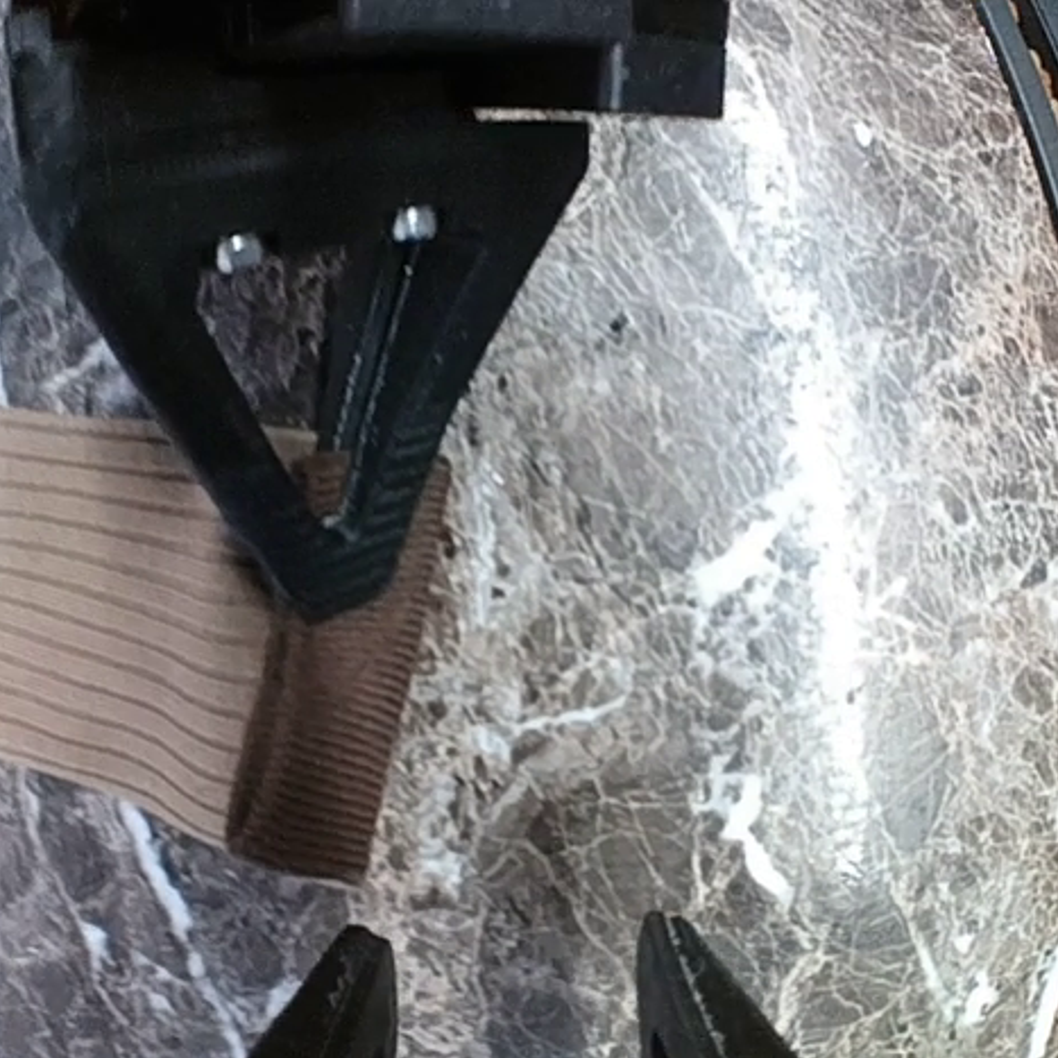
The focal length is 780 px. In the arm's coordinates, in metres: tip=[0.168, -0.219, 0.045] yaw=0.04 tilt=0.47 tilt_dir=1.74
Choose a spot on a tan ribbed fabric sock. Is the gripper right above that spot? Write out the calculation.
Tan ribbed fabric sock: pixel (16, 576)
Going straight down, the gripper lands at: (530, 859)
Gap right in the image ≈ -0.101 m
Gap up in the image ≈ 0.051 m
Image right, in the arm's axes = (cos(yaw), sin(yaw)) = (cos(0.04), sin(0.04)) = (0.999, 0.040)
Image up, in the arm's axes = (-sin(yaw), cos(yaw)) = (-0.040, 0.999)
Move = gap right * image right + gap up * image up = -0.101 * (0.999, 0.040) + 0.051 * (-0.040, 0.999) = (-0.103, 0.047) m
Goal = tip + move = (0.168, -0.219) + (-0.103, 0.047) = (0.065, -0.172) m
Length of the move = sqrt((-0.103)^2 + 0.047^2) = 0.113 m
Lined up (within 0.02 m)? 0.113 >= 0.02, so no
